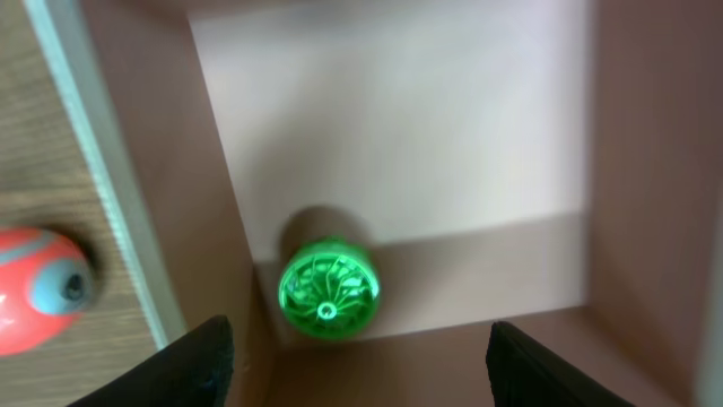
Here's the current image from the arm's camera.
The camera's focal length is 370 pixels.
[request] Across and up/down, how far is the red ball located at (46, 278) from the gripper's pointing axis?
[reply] 14.0 centimeters left / 2.9 centimeters down
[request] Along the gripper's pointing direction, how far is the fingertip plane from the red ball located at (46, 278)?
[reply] 6.0 centimeters
